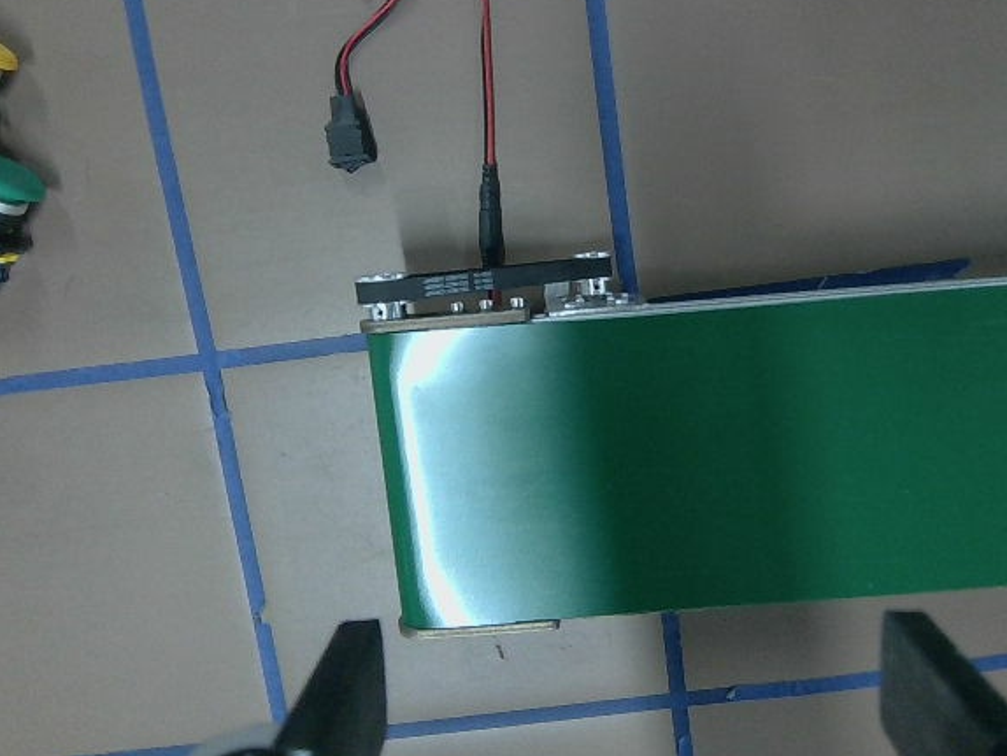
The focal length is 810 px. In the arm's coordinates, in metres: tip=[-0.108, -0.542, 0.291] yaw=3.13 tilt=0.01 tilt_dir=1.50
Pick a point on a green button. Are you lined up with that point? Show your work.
Green button: at (18, 185)
Going straight down, the gripper lands at: (593, 403)
Error right in the image ≈ -0.292 m
Error up in the image ≈ 0.111 m
Image right, in the arm's axes = (cos(yaw), sin(yaw)) = (cos(3.13), sin(3.13)) = (-1.000, 0.012)
Image up, in the arm's axes = (-sin(yaw), cos(yaw)) = (-0.012, -1.000)
Move = error right · image right + error up · image up = -0.292 · (-1.000, 0.012) + 0.111 · (-0.012, -1.000) = (0.291, -0.115) m
Target = tip + move = (-0.108, -0.542) + (0.291, -0.115) = (0.183, -0.657) m
Length of the move = √(0.291² + (-0.115)²) = 0.313 m
Lined up (within 0.02 m)? 0.313 ≥ 0.02, so no
